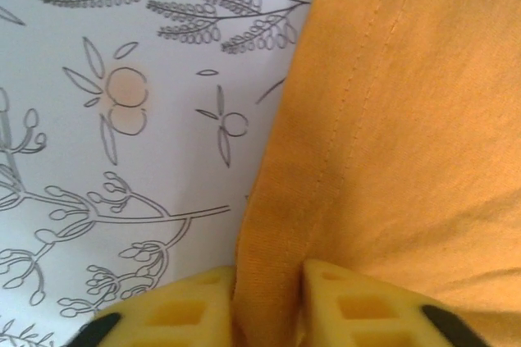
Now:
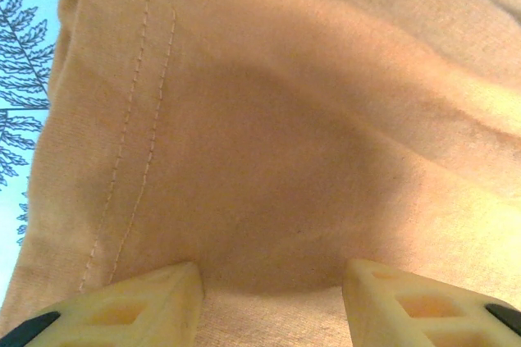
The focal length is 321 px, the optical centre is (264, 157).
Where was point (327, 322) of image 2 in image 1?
out of view
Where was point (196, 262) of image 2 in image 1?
moved
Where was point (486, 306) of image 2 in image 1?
on the gripper
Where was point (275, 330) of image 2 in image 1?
out of view
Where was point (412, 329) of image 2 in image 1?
on the gripper
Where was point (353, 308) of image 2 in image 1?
on the gripper
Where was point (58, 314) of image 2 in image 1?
on the gripper
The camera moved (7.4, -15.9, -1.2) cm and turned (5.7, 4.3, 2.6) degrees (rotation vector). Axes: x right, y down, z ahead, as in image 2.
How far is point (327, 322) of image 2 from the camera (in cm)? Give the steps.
Same point in image 1: out of view, so can't triangulate
Depth by eye ≈ 9.7 cm
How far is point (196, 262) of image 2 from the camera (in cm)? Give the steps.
Same point in image 1: it moved, so can't triangulate
Depth by eye ≈ 9.2 cm
